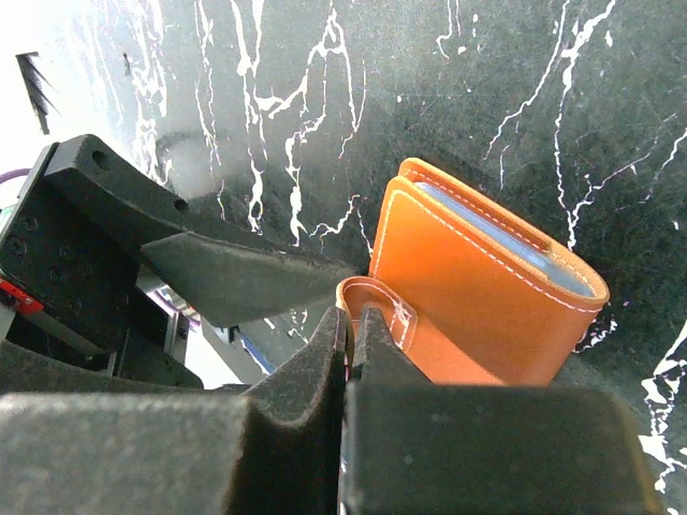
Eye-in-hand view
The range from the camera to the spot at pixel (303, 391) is 8 cm.
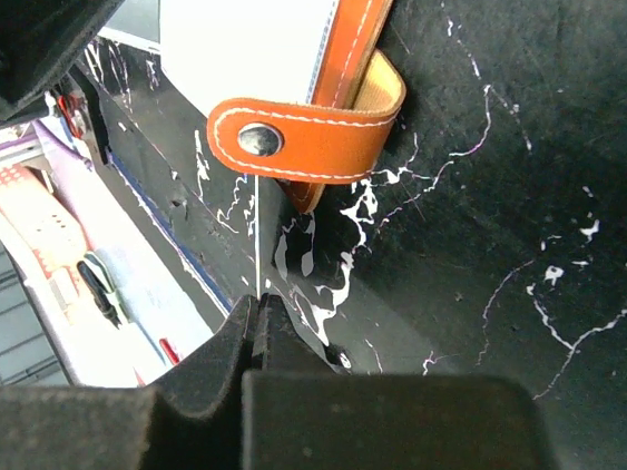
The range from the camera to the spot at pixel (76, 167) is 52 cm.
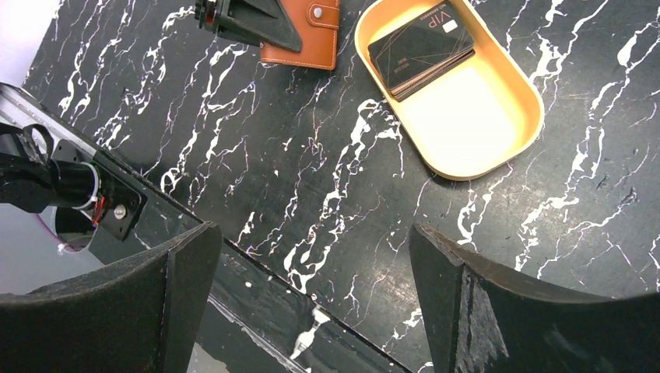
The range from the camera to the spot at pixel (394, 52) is 32 cm.
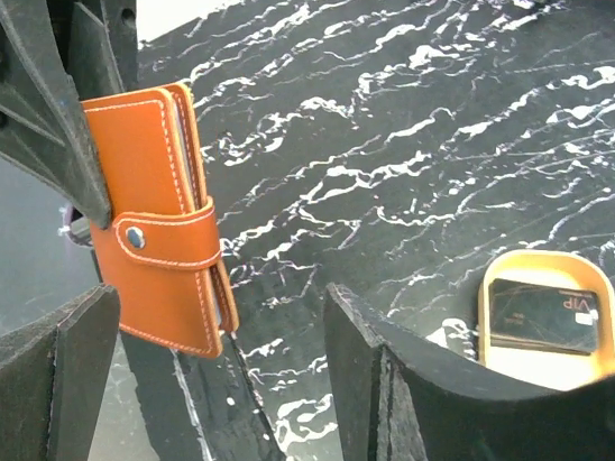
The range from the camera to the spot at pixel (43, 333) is 9 cm.
